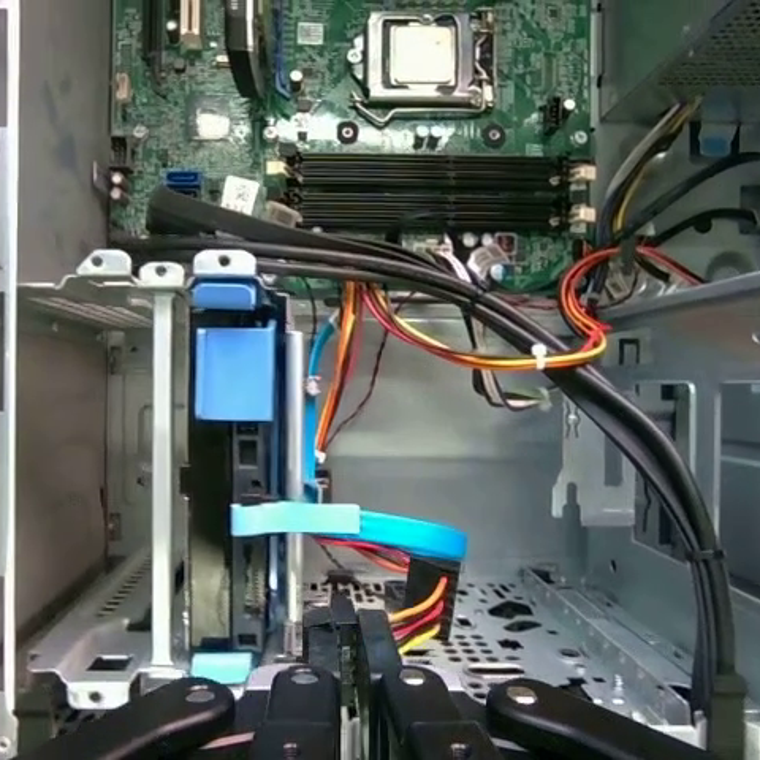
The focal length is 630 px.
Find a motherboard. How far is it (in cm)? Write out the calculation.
Location: (412, 122)
Endpoints: (111, 146), (591, 146)
Apparent span = 591 − 111 = 480 px
Physical span ≈ 24.2 cm
Distance from the camera = focal length × physical span ÷ apparent span = 630 × 24.2 ÷ 480 = 31.8 cm
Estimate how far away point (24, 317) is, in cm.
22.2
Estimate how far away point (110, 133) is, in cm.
31.6
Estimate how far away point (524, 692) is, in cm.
10.6
